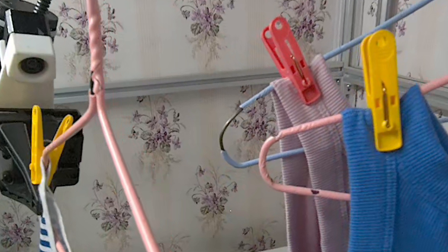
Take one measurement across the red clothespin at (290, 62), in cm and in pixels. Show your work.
Real size ≈ 5.7 cm
Edges: (271, 22), (310, 103)
Apparent size = sqrt((310 - 271)^2 + (103 - 22)^2) = 90 px
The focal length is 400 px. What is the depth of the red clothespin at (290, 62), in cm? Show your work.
Depth = focal length * real size / apparent size = 400 * 5.7 / 90 = 25.3 cm
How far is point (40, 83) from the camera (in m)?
0.35
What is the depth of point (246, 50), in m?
0.87
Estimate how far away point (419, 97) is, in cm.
20.6
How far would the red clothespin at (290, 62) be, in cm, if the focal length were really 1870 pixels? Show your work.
Depth = focal length * real size / apparent size = 1870 * 5.7 / 90 = 118.4 cm
